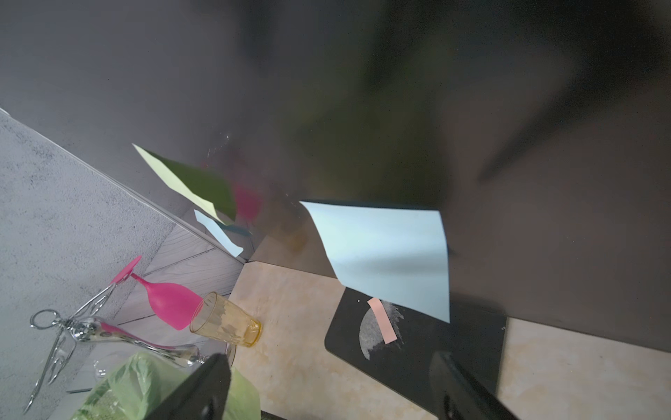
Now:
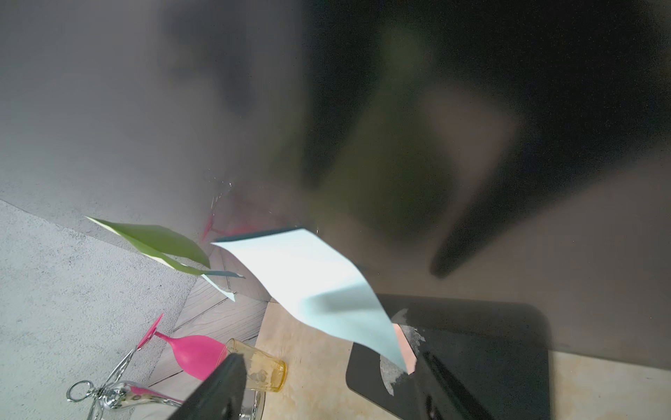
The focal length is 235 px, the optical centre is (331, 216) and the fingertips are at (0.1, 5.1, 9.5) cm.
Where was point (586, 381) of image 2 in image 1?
[525, 361]
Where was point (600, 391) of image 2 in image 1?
[534, 369]
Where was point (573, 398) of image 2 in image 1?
[514, 373]
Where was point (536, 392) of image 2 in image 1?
[488, 364]
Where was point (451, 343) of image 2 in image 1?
[427, 323]
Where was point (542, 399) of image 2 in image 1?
[493, 370]
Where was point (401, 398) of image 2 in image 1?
[376, 362]
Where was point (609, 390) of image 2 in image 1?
[541, 370]
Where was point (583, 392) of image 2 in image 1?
[522, 369]
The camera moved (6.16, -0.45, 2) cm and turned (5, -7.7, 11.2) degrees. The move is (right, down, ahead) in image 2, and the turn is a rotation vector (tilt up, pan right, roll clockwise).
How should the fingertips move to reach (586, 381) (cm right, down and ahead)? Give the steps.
Same point in image 1: (525, 361)
Lens distortion: small, but non-square pixels can throw off triangulation
Estimated depth ≈ 18.8 cm
Right of the camera ≈ 20.4 cm
Down from the camera ≈ 12.3 cm
From the fingertips = (right, down, depth) - fingertips = (20.4, 12.3, 18.8) - (0.1, 5.1, 9.5) = (20.3, 7.2, 9.3) cm
Between the fingers? no
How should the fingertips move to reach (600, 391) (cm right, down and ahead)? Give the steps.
Same point in image 1: (534, 369)
Lens distortion: small, but non-square pixels can throw off triangulation
Estimated depth ≈ 18.1 cm
Right of the camera ≈ 20.8 cm
Down from the camera ≈ 12.5 cm
From the fingertips = (right, down, depth) - fingertips = (20.8, 12.5, 18.1) - (0.1, 5.1, 9.5) = (20.7, 7.4, 8.6) cm
Between the fingers? no
